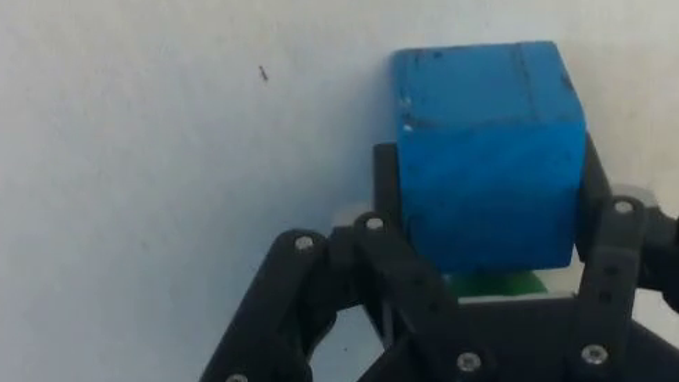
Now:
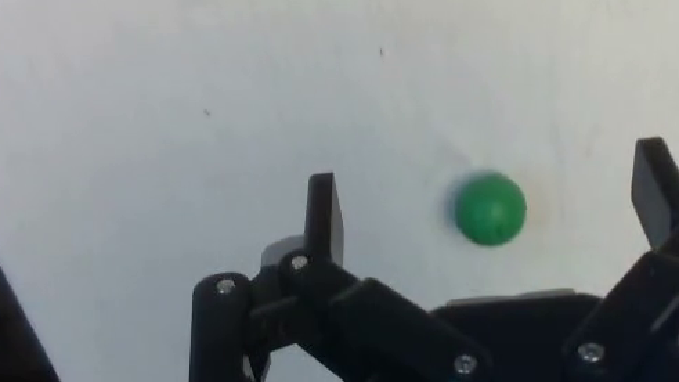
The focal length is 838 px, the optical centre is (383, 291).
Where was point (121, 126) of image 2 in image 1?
out of view
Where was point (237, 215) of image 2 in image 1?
[73, 357]
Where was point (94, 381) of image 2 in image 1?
out of view
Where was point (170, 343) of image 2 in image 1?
out of view
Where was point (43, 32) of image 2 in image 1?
out of view
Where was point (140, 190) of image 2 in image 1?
out of view
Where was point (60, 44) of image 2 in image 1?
out of view
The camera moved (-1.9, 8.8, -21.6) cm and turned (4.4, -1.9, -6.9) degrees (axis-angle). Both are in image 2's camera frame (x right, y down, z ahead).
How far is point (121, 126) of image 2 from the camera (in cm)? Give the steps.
Match in image 1: out of view, so can't triangulate
Depth by eye ≈ 52.0 cm
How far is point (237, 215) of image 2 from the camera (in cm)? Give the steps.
Match in image 1: (73, 357)
Lens distortion: small
Corrected for the turn = (73, 357) rotated by (-4.4, 1.9, 6.9) degrees = (93, 385)
Disparity in y = 385 − 215 = 170 px
Pixels from centre = 385 − 291 = 94 px
Depth = (focal length × move down − pixels from centre × move ahead) / disparity = (838 × 8.8 − 94 × (-21.6)) / 170 = (7374.4 − (-2030.4)) / 170 = 9404.8 / 170 = 55.3 cm
